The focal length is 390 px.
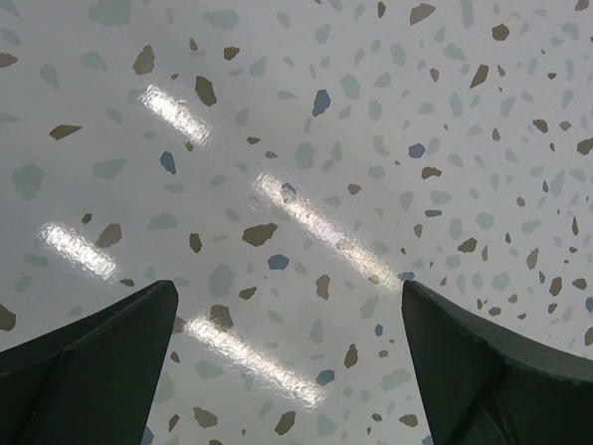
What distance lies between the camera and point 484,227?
33.6cm

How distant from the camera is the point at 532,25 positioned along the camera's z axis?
0.341 metres

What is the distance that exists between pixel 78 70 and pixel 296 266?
19.7 centimetres

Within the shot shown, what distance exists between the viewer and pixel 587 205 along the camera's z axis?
1.203 ft

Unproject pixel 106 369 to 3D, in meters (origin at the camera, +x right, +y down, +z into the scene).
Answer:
(-0.048, 0.037, 0.098)

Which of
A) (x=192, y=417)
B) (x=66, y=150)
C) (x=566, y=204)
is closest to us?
(x=66, y=150)

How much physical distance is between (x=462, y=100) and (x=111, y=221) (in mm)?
291

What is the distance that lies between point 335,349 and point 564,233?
250 mm

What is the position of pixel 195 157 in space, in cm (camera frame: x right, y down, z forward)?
(-7.0, -4.5, 27.2)

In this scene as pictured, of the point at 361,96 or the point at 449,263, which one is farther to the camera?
the point at 449,263

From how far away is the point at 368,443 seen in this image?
31.5 centimetres

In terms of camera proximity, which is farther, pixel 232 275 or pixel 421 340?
pixel 232 275

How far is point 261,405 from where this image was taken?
11.45 inches

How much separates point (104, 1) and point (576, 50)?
40.2cm

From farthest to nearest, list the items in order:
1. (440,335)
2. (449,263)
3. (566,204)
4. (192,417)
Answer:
(566,204) → (449,263) → (192,417) → (440,335)

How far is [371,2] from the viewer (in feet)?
0.988

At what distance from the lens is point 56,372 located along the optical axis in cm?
7.8

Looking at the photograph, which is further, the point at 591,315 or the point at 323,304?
the point at 591,315

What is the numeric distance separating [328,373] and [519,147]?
0.854ft

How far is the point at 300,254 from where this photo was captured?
0.966 feet

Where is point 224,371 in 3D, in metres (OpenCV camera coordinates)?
(-0.052, 0.109, 0.283)

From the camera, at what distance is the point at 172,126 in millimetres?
268

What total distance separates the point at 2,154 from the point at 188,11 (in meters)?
0.151
